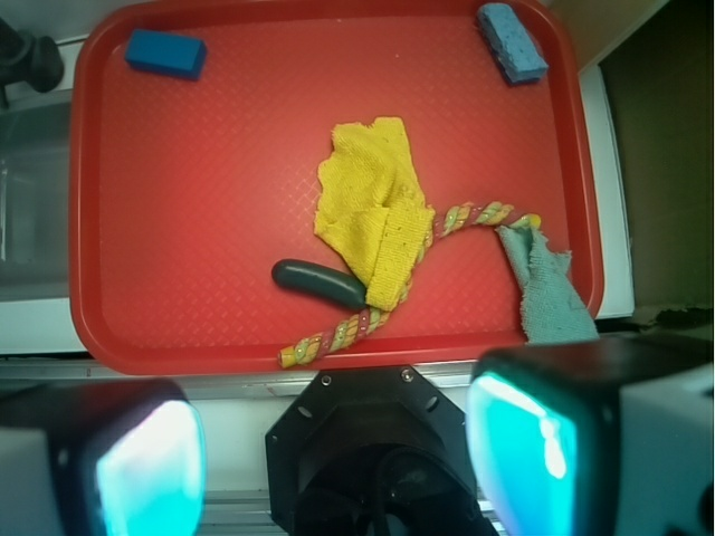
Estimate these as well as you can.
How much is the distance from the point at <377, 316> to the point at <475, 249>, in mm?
That's roughly 86 mm.
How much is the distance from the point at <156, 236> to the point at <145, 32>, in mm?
That's roughly 154 mm.
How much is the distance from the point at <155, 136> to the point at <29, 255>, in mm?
That's roughly 138 mm.
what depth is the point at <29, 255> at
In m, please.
It's 0.270 m away.
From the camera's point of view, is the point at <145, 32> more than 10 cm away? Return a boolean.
True
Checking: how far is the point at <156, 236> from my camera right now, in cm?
The depth is 26.0 cm.
